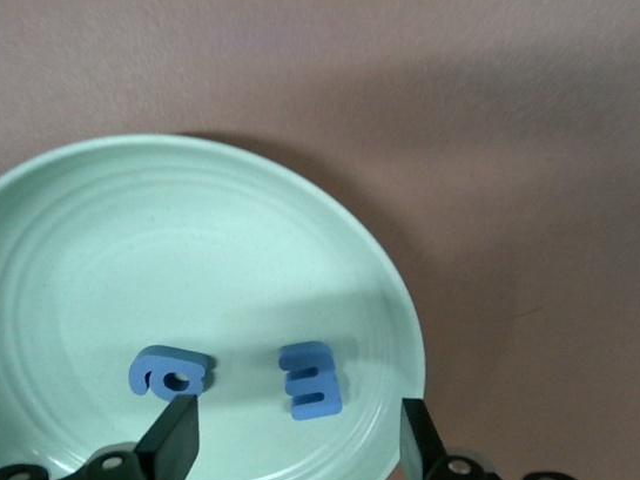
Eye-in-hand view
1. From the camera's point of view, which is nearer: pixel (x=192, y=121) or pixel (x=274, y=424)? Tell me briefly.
In the comparison between pixel (x=192, y=121) and pixel (x=274, y=424), the closer to the camera is pixel (x=192, y=121).
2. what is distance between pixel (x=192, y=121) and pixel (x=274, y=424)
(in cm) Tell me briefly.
From pixel (x=192, y=121) to pixel (x=274, y=424) it is 14.2 centimetres.
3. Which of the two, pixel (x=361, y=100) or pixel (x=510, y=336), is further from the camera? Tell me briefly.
Between pixel (x=361, y=100) and pixel (x=510, y=336), the more distant from the lens is pixel (x=510, y=336).
